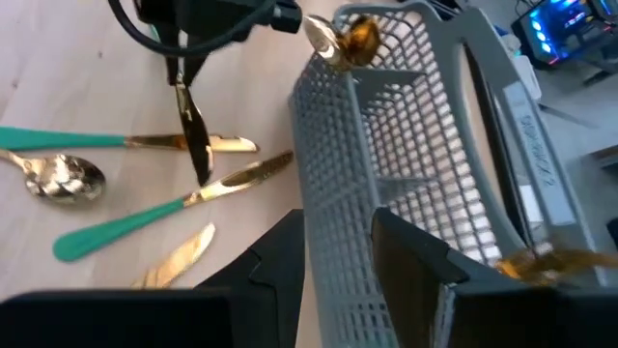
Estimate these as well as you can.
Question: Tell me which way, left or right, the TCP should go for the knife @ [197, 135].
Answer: My answer: left.

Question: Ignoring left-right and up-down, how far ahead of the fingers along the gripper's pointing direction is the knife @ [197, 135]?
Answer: Roughly 18.5 cm ahead of the tips.

